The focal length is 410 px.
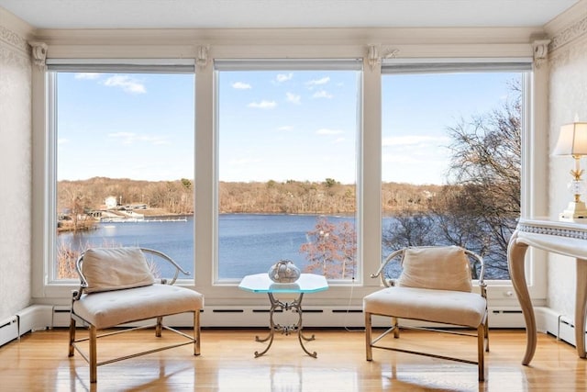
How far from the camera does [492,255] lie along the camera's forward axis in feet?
12.3

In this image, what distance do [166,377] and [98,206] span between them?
72.5 inches

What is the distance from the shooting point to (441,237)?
379 cm

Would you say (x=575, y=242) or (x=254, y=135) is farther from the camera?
(x=254, y=135)

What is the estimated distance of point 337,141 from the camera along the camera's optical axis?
3824 millimetres

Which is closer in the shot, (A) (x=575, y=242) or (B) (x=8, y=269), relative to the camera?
(A) (x=575, y=242)

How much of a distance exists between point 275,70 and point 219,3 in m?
0.77

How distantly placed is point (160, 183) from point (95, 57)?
1242 millimetres

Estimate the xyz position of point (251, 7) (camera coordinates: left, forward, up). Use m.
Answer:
(0.33, 3.25, 1.48)

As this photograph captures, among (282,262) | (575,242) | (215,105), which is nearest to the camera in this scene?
(575,242)

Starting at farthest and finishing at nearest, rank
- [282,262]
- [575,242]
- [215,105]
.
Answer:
1. [215,105]
2. [282,262]
3. [575,242]

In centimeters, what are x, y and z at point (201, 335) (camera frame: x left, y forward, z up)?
(78, 351, -118)

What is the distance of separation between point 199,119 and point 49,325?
88.4 inches

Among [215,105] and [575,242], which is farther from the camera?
[215,105]

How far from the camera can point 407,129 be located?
150 inches

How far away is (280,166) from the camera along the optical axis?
3.82 m

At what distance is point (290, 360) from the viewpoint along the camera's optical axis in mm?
2967

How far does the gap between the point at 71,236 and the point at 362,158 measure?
2760mm

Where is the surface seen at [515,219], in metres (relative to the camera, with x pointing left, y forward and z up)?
(-2.02, 3.75, -0.22)

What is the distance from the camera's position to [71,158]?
3.81m

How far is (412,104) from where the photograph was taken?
3816 mm

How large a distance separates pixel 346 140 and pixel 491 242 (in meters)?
1.61

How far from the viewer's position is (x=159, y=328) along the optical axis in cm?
347
